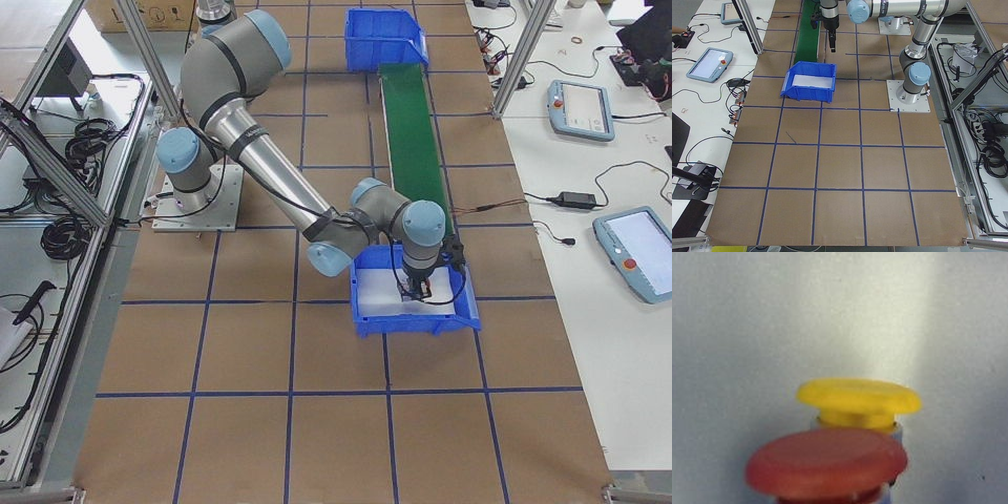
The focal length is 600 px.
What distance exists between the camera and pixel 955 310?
21.4 centimetres

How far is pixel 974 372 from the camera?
0.216 metres

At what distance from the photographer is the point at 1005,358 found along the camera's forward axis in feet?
0.709

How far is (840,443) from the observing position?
15.9cm

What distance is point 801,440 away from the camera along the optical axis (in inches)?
6.43

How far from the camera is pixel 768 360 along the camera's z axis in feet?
0.693

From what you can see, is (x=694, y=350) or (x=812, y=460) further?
(x=694, y=350)

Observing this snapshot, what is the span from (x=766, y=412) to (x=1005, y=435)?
0.279ft

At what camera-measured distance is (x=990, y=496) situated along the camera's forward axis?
0.717 feet

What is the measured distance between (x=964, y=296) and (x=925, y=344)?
0.022m

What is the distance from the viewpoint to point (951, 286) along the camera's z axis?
0.214m

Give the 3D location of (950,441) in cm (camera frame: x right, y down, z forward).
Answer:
(3.9, 2.2, 21.7)

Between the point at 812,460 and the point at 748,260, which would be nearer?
the point at 812,460

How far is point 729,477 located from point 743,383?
34 millimetres

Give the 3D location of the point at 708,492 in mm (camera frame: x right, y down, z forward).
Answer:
(-47, 41, 212)

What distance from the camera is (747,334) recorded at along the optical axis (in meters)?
0.210

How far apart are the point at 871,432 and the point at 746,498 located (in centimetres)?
6.9

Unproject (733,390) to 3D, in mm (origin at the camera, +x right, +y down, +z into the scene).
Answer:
(-38, 5, 211)

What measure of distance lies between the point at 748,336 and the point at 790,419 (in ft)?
0.107

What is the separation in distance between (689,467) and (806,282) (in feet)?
0.254

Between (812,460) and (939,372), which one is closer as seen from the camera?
(812,460)
